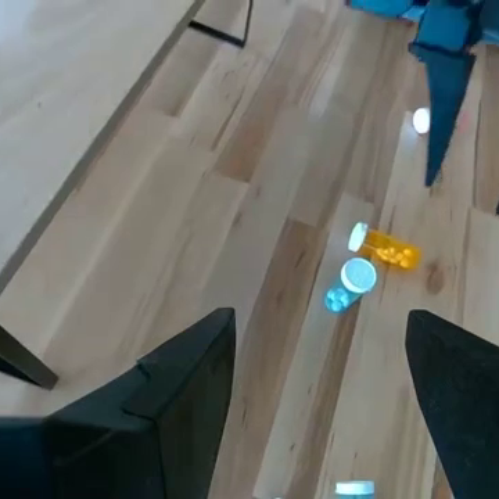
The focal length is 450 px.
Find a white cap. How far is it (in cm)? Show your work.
Pixel: (358, 270)
Edge pixels: (341, 275), (376, 275)
Apparent size = 376 - 341 = 35 px
True size: about 2.8 cm
Depth = focal length * true size / apparent size = 450 * 2.8 / 35 = 36.0 cm
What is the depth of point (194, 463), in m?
0.070
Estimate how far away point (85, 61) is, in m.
0.269
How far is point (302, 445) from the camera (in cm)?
34.3
